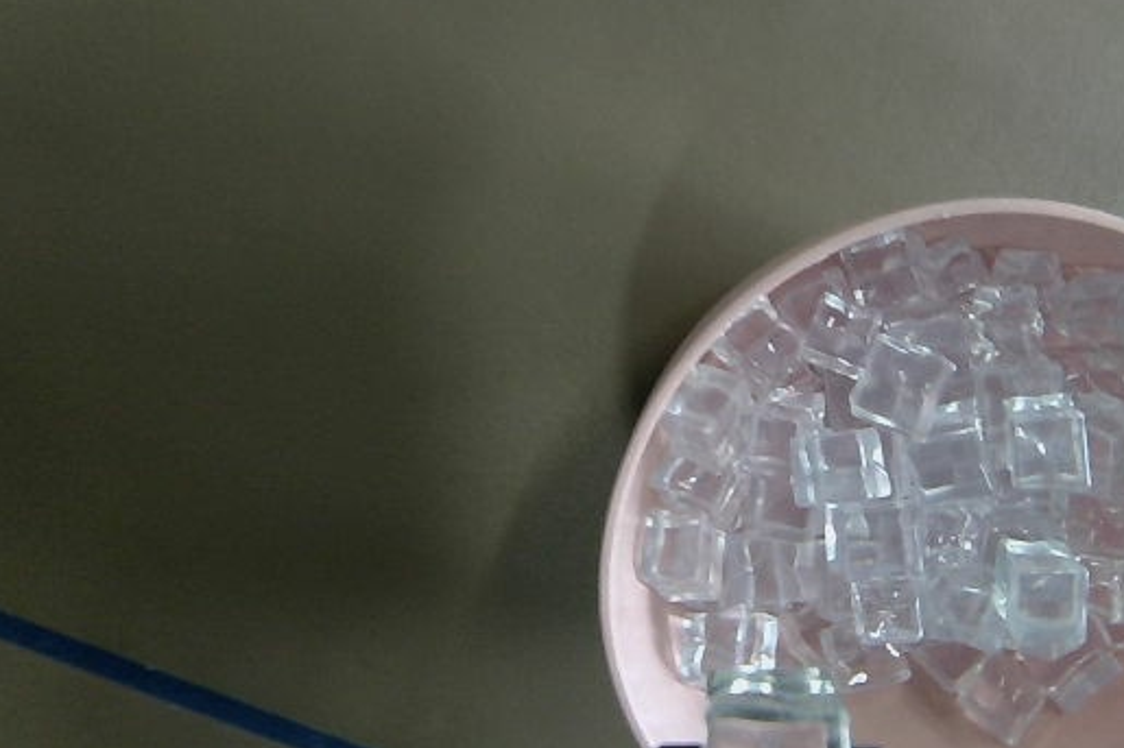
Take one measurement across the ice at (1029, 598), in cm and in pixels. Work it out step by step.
Actual span ≈ 2.5 cm
Edge pixels: (996, 598), (1085, 598)
Span in pixels = 1085 - 996 = 89 px
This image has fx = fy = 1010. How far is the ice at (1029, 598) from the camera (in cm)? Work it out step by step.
Depth = focal length × actual span / span in pixels = 1010 × 2.5 / 89 = 28.4 cm
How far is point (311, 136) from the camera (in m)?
0.326
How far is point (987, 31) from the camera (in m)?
0.343
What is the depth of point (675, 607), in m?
0.320
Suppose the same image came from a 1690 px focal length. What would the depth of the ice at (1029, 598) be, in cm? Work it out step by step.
Depth = focal length × actual span / span in pixels = 1690 × 2.5 / 89 = 47.5 cm
